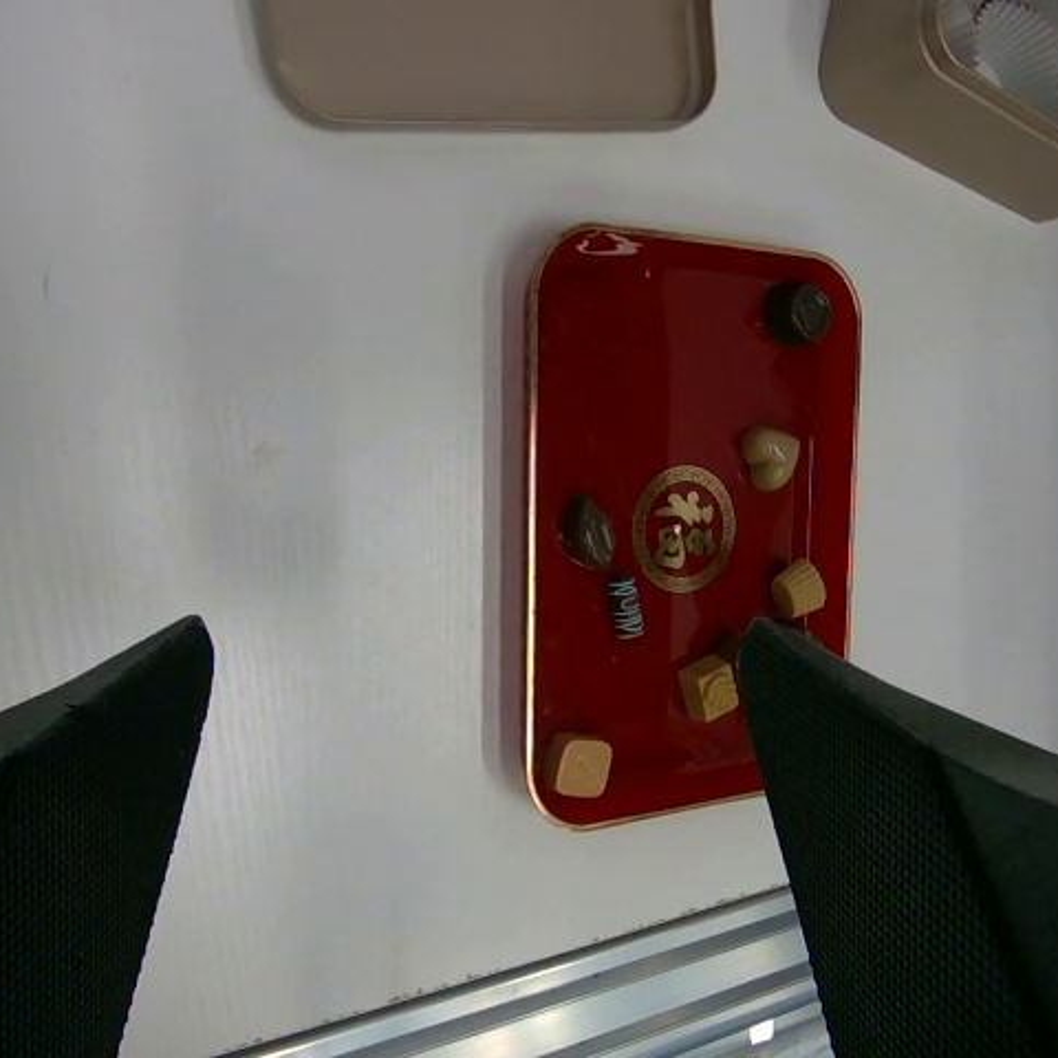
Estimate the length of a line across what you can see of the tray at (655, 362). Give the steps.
Actual span ≈ 23.9 cm
Opposite edges: (690, 806), (693, 237)
Span in pixels = √((693 − 690)² + (806 − 237)²) = 569 px
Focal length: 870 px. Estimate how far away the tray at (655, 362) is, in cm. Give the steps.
Distance = focal length × actual span ÷ span in pixels = 870 × 23.9 ÷ 569 = 36.5 cm
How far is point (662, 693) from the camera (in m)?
0.38
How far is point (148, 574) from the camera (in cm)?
28.9
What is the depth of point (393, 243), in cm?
31.5
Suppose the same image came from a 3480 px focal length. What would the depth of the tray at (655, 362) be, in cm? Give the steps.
Distance = focal length × actual span ÷ span in pixels = 3480 × 23.9 ÷ 569 = 146.2 cm
